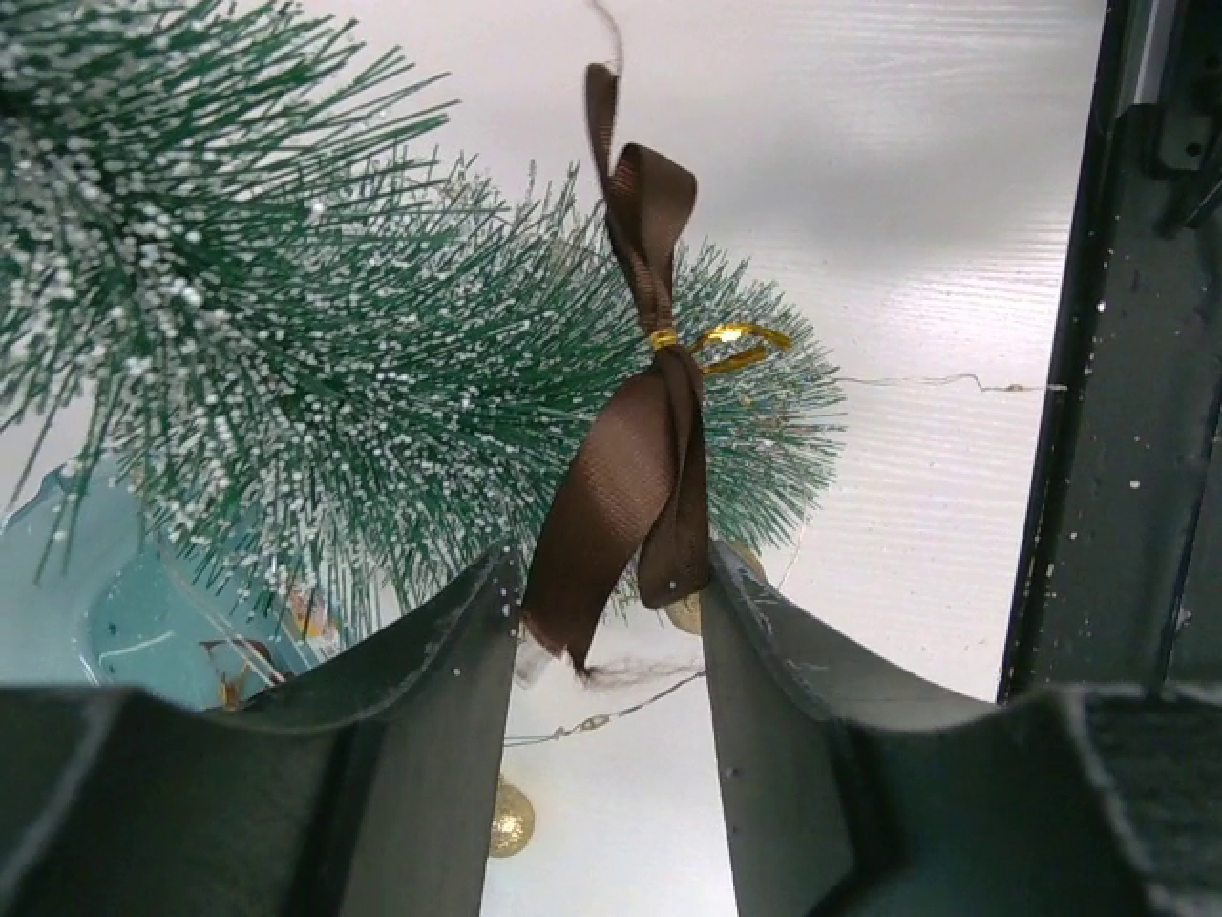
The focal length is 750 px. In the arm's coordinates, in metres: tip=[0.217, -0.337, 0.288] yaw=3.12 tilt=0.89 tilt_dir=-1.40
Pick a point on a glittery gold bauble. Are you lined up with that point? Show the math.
Glittery gold bauble: at (516, 812)
Where the gripper would land if lowered vertically: (608, 552)
Error right in the picture ~ -0.122 m
Error up in the picture ~ -0.190 m
Picture right, in the arm's axes = (cos(yaw), sin(yaw)) = (cos(3.12), sin(3.12)) = (-1.000, 0.022)
Picture up, in the arm's axes = (-sin(yaw), cos(yaw)) = (-0.022, -1.000)
Move = error right * picture right + error up * picture up = -0.122 * (-1.000, 0.022) + (-0.190) * (-0.022, -1.000) = (0.126, 0.187) m
New position = tip + move = (0.217, -0.337) + (0.126, 0.187) = (0.343, -0.150) m
Distance to move = sqrt(0.126**2 + 0.187**2) = 0.225 m
Lined up (within 0.02 m)? 0.225 >= 0.02, so no
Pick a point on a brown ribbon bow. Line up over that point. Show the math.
Brown ribbon bow: at (634, 488)
Where the gripper would land if lowered vertically: (608, 552)
Error right in the picture ~ 0.009 m
Error up in the picture ~ 0.014 m
Picture right, in the arm's axes = (cos(yaw), sin(yaw)) = (cos(3.12), sin(3.12)) = (-1.000, 0.022)
Picture up, in the arm's axes = (-sin(yaw), cos(yaw)) = (-0.022, -1.000)
Move = error right * picture right + error up * picture up = 0.009 * (-1.000, 0.022) + 0.014 * (-0.022, -1.000) = (-0.009, -0.014) m
New position = tip + move = (0.217, -0.337) + (-0.009, -0.014) = (0.208, -0.351) m
Distance to move = sqrt((-0.009)**2 + (-0.014)**2) = 0.017 m
Lined up before the move (within 0.02 m)? 0.017 < 0.02, so yes
